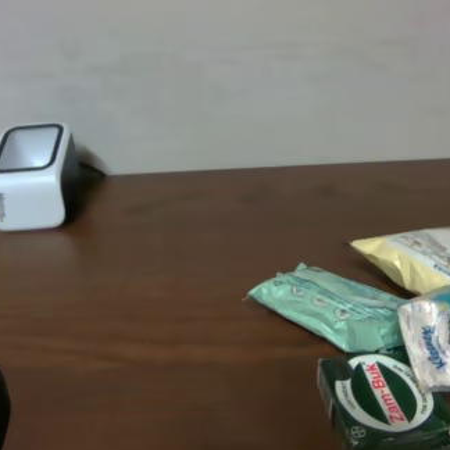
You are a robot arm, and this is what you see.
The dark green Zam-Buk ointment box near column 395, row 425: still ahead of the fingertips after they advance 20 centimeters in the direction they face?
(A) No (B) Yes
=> A
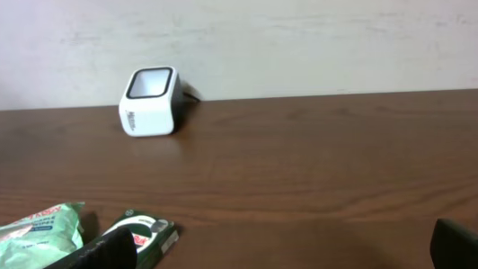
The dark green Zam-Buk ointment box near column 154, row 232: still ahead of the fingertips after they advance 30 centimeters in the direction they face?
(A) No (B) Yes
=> A
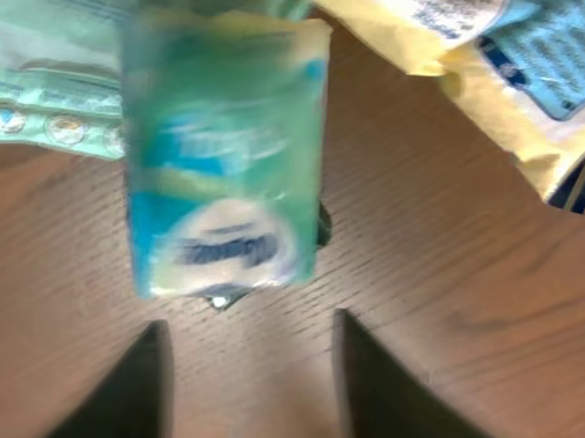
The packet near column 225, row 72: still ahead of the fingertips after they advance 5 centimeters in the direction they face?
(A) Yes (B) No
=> B
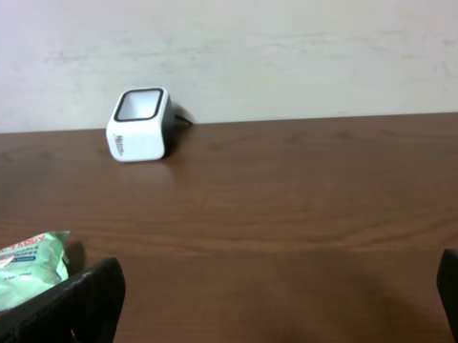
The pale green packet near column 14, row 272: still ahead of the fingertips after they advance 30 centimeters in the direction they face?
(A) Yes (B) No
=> B
